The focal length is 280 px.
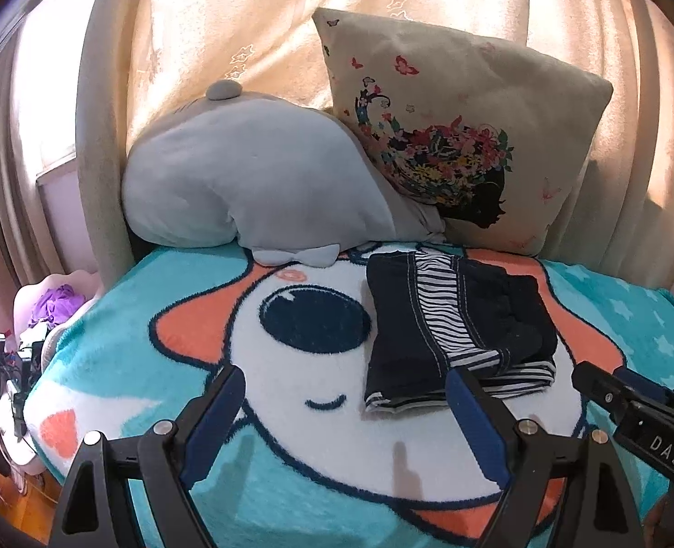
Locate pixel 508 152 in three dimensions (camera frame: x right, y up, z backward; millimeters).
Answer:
(188, 139, -250)

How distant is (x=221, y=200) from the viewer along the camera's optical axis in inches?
11.75

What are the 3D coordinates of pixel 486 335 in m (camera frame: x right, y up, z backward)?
(0.109, -0.044, -0.182)

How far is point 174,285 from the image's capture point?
0.28m

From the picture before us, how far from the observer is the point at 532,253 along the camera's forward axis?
0.37 m

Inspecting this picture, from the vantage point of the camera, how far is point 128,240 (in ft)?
1.17

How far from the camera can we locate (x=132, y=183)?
0.31 meters

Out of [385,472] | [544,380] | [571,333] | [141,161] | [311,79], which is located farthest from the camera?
[311,79]

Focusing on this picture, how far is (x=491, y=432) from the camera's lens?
0.07 m

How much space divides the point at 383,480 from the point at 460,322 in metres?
0.13

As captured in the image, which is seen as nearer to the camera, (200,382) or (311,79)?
(200,382)

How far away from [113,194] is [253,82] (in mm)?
284

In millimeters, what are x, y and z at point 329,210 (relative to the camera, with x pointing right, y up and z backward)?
(-9, 71, -310)

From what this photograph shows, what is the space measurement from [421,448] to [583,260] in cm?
48.5

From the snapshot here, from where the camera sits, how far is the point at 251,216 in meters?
0.30

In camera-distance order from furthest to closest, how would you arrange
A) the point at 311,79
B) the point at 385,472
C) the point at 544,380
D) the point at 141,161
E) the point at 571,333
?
the point at 311,79 > the point at 141,161 > the point at 571,333 > the point at 544,380 > the point at 385,472

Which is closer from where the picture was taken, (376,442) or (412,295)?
(376,442)

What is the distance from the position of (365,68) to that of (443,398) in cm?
32.0

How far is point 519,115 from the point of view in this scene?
0.723 ft

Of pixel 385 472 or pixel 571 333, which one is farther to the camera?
pixel 571 333

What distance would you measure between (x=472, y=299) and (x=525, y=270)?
18.7 centimetres

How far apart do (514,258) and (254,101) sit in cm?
41.0

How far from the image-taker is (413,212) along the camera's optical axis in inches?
14.04
